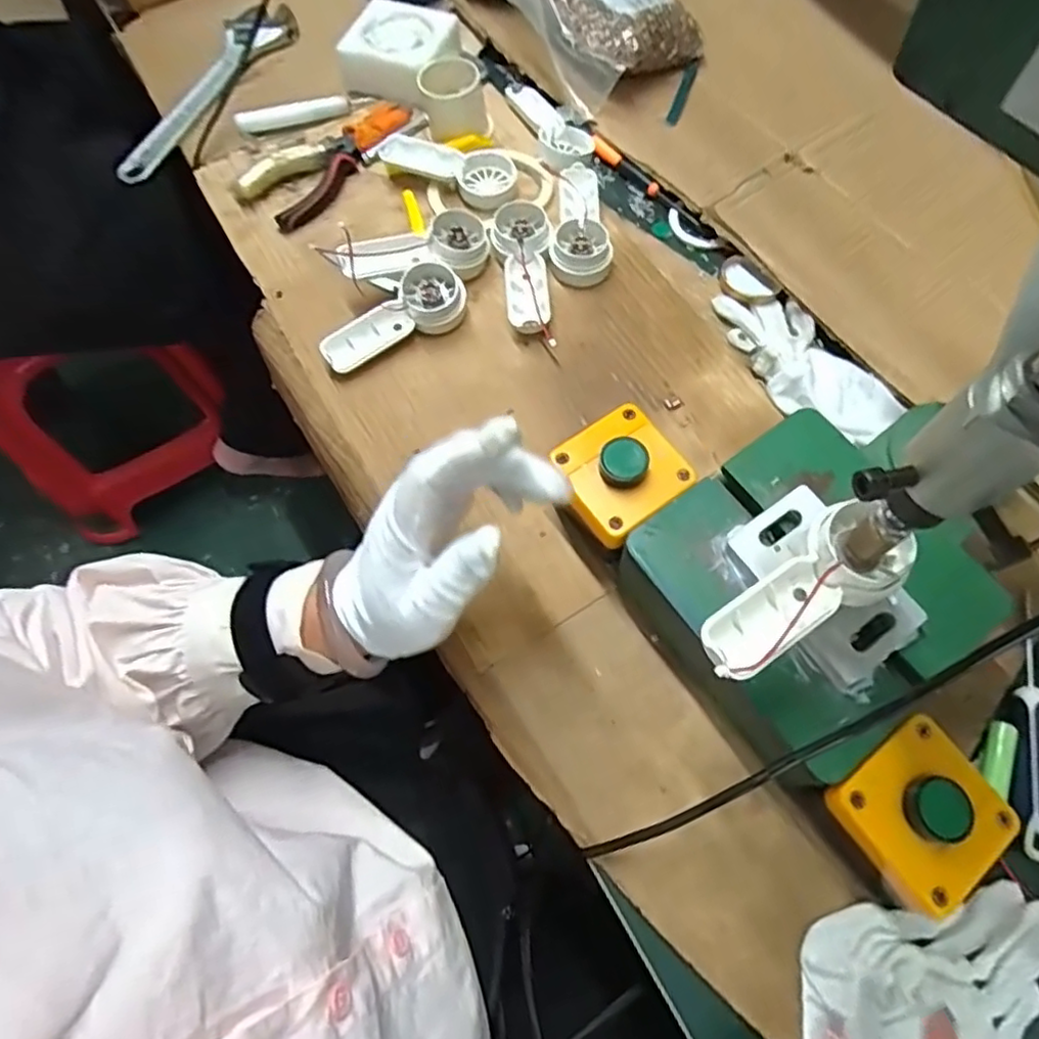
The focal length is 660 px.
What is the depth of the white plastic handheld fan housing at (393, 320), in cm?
48.6
